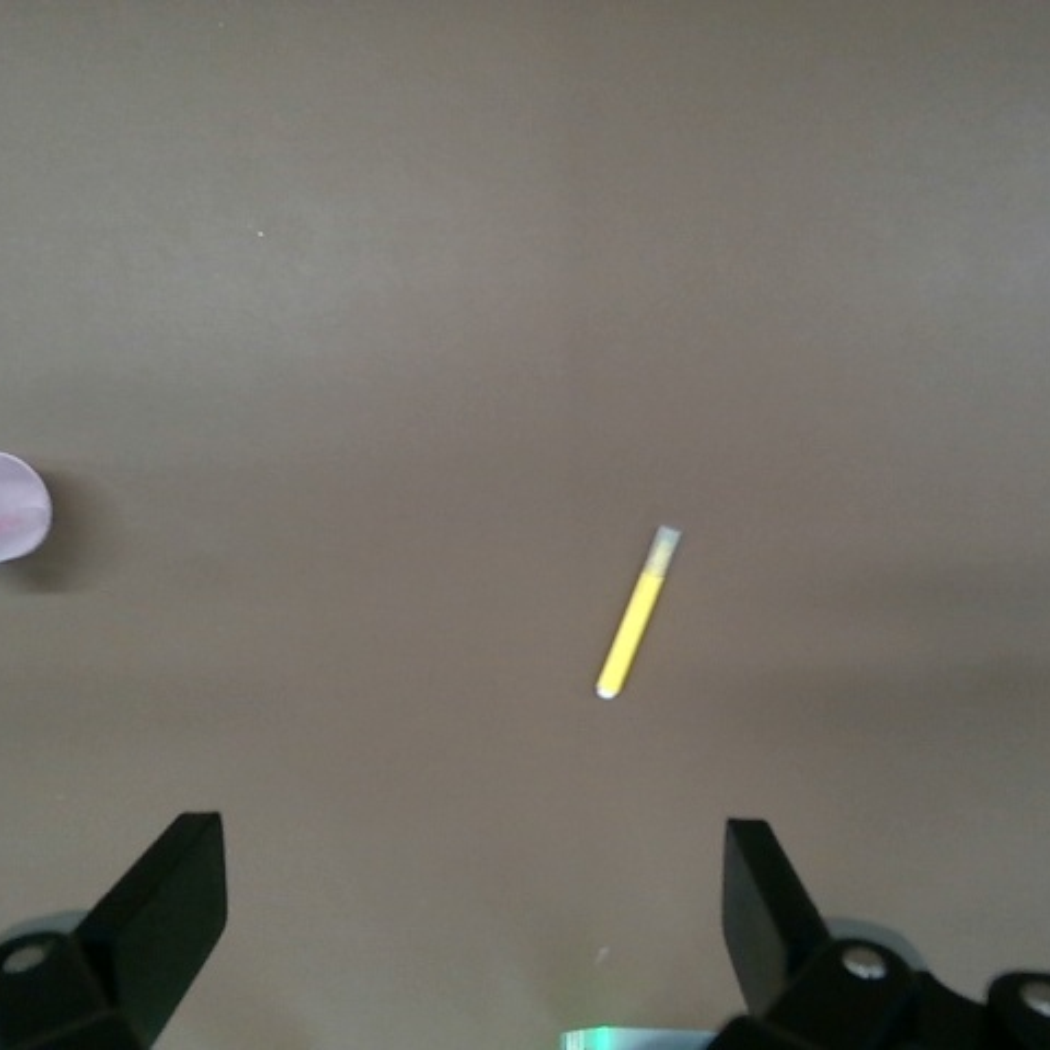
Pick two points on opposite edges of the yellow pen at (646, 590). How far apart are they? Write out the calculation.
Actual span ≈ 13.5 cm
Opposite edges: (604, 699), (671, 528)
Span in the image = sqrt((671 - 604)^2 + (699 - 528)^2) = 184 px
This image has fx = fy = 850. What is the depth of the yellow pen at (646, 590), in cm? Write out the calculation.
Depth = focal length * actual span / span in the image = 850 * 13.5 / 184 = 62.4 cm
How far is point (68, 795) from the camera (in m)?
0.672
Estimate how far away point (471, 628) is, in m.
0.624
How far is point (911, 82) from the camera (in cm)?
53.7
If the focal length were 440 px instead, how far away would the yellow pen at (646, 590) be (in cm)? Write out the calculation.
Depth = focal length * actual span / span in the image = 440 * 13.5 / 184 = 32.3 cm
